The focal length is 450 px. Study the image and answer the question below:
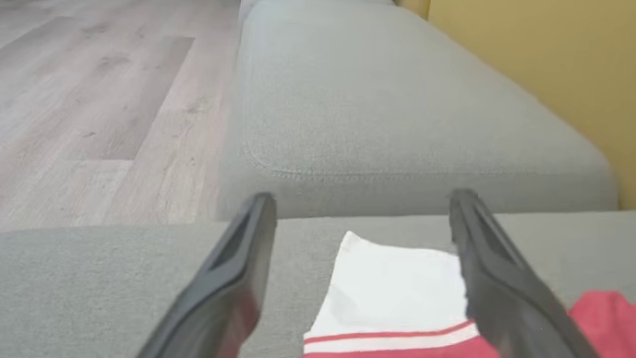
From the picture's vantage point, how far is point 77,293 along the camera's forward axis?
321 millimetres

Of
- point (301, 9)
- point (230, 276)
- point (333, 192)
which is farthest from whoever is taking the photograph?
point (301, 9)

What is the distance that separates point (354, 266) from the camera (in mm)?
345

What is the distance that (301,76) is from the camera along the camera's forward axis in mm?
752

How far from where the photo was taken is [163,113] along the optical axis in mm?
1447

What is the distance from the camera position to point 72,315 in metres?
0.304

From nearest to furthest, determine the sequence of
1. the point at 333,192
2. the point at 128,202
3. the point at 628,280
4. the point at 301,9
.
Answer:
the point at 628,280 → the point at 333,192 → the point at 128,202 → the point at 301,9

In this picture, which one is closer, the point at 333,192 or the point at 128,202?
the point at 333,192

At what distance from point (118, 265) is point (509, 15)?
96.7cm

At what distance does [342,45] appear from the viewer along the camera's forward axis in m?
0.916

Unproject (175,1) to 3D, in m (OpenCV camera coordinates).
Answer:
(-0.897, -1.130, 2.915)

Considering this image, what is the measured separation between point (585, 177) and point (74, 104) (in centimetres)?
144.1

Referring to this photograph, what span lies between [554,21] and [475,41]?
0.322 m

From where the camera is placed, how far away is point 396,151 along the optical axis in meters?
0.577

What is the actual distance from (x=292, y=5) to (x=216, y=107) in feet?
1.411

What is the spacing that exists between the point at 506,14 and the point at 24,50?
1.841m

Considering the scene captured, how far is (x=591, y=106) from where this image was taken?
2.358 feet

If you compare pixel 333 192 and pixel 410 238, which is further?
pixel 333 192

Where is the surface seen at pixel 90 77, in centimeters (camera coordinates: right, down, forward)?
(-80.9, -36.2, 166.8)

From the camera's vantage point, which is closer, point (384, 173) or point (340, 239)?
point (340, 239)

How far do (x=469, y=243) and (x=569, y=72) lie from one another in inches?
32.94

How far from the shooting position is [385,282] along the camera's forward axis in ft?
1.074

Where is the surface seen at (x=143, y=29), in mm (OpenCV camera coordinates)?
(-853, -736, 2277)
